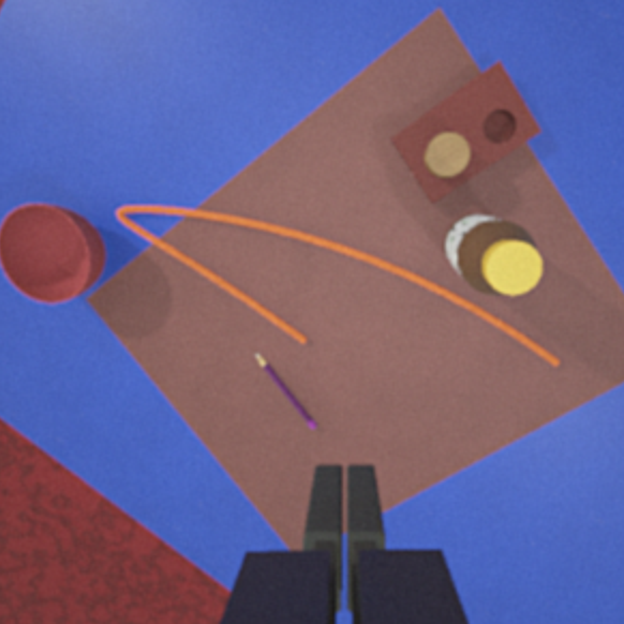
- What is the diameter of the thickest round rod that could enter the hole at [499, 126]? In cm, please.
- 2.6 centimetres.
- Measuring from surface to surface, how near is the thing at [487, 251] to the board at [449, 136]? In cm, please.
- 2.4 centimetres.
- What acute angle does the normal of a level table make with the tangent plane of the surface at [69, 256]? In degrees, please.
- 88 degrees.
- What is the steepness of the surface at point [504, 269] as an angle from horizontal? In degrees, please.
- 0 degrees.
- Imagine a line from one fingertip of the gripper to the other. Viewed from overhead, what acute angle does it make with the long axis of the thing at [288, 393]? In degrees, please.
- 53 degrees.
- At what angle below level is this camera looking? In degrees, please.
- 70 degrees.
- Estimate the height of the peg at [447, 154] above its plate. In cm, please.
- 2.3 centimetres.
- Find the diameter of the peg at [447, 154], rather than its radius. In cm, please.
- 3.2 centimetres.
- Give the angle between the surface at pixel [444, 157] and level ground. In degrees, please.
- 0 degrees.
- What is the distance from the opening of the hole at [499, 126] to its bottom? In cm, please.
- 1.3 centimetres.
